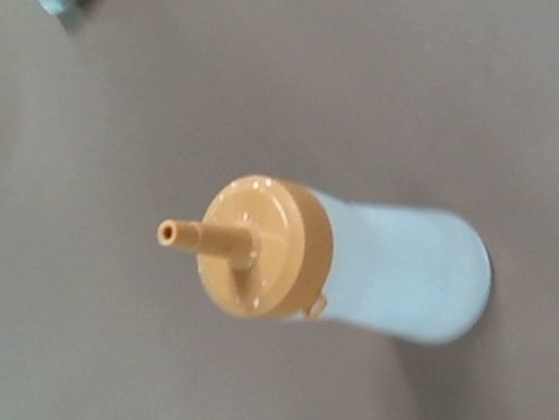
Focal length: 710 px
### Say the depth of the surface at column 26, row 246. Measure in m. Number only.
0.629

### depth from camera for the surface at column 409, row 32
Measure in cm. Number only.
41.9

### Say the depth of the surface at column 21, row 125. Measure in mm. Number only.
660

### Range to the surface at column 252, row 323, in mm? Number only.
460

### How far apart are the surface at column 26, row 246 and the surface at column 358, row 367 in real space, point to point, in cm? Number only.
35.2

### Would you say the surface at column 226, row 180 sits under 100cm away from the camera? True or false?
True

